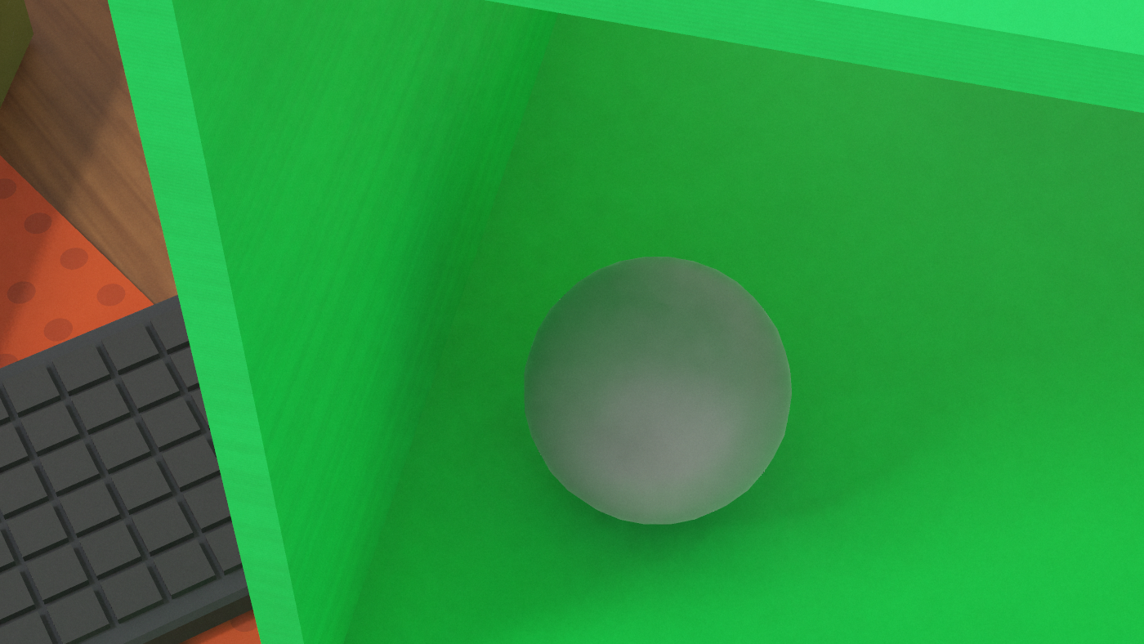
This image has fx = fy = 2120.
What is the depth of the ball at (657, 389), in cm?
33.3
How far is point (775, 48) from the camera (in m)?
0.192
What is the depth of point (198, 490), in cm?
73.1
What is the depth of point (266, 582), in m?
0.297
